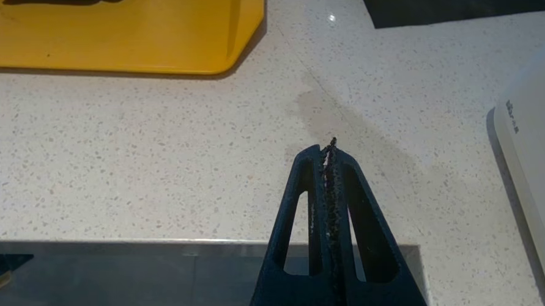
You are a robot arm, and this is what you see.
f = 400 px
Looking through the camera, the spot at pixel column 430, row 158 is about 38 centimetres away.
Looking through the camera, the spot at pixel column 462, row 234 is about 34 centimetres away.
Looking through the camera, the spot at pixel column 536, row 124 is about 32 centimetres away.
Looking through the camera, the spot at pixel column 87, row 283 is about 112 centimetres away.
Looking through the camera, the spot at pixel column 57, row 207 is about 33 centimetres away.
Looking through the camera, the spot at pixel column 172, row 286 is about 113 centimetres away.
